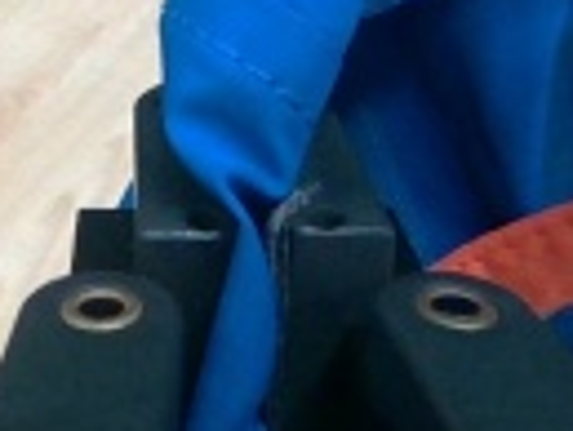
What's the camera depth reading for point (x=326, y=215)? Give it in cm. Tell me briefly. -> Roughly 8.2 cm from the viewpoint.
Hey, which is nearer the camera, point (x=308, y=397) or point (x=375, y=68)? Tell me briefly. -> I'd say point (x=308, y=397).
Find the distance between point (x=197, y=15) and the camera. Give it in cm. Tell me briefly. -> It's roughly 8.2 cm from the lens.
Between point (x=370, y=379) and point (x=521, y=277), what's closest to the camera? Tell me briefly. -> Pretty sure it's point (x=370, y=379).
